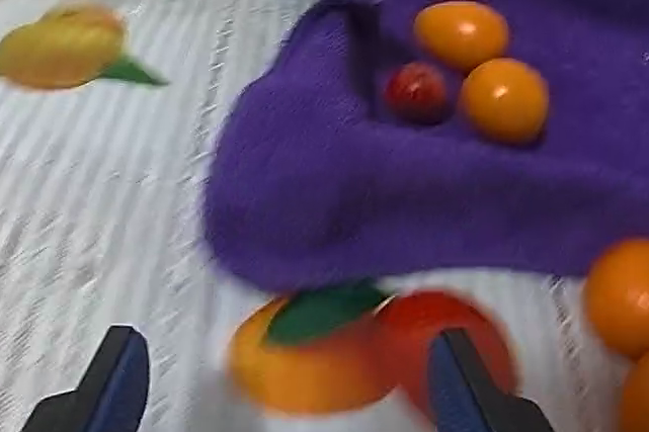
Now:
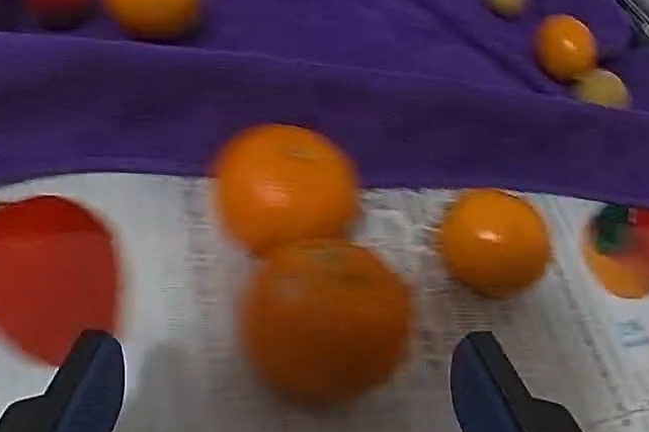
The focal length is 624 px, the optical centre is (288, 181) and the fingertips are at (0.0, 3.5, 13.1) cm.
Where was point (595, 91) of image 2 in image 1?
out of view
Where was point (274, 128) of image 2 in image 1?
[644, 243]
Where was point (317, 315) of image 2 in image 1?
out of view
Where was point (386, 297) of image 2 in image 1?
out of view
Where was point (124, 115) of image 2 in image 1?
[504, 218]
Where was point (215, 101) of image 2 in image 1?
[589, 213]
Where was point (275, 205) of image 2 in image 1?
[643, 312]
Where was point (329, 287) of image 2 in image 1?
out of view
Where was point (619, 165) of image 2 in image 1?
out of view
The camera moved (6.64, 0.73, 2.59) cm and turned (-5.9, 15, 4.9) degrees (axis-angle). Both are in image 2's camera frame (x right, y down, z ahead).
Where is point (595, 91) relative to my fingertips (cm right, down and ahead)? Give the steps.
Same point in image 1: out of view, so can't triangulate
Estimated depth ≈ 25.8 cm
Right of the camera ≈ 14.0 cm
Down from the camera ≈ -4.1 cm
From the fingertips = (right, down, depth) - fingertips = (14.0, -4.1, 25.8) - (0.0, 3.5, 13.1) = (14.0, -7.6, 12.7) cm
Between the fingers? no
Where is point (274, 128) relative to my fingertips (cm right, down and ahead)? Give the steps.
Same point in image 1: (644, 243)
Lens distortion: too large to triangulate
Estimated depth ≈ 16.9 cm
Right of the camera = (x - centre x) × depth / focal length = (274 - 288) × 16.9 / 624 = -0.4 cm
Down from the camera = (y - centre y) × depth / focal length = (128 - 181) × 16.9 / 624 = -1.4 cm
From the fingertips = (right, down, depth) - fingertips = (-0.4, -1.4, 16.9) - (0.0, 3.5, 13.1) = (-0.4, -4.9, 3.8) cm
Between the fingers? no
